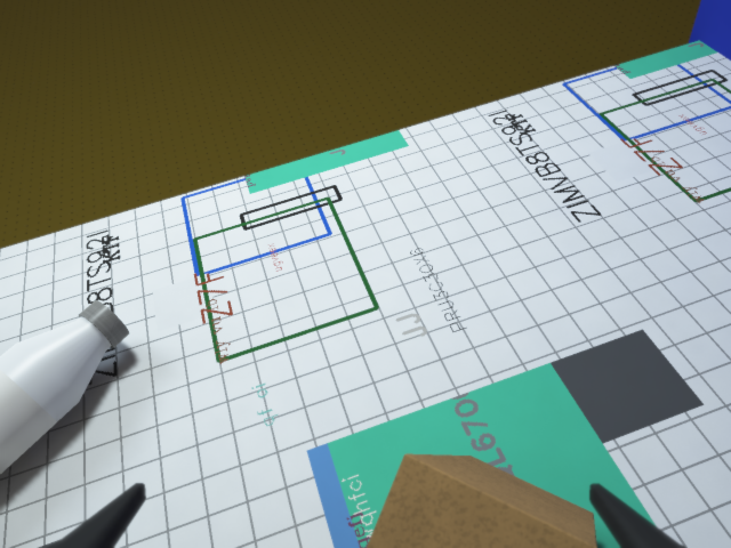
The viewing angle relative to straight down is 42 deg.
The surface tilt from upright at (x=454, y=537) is 63 deg.
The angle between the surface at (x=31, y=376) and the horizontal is 35 deg.
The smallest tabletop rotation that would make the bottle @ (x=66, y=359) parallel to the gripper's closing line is 54 deg.
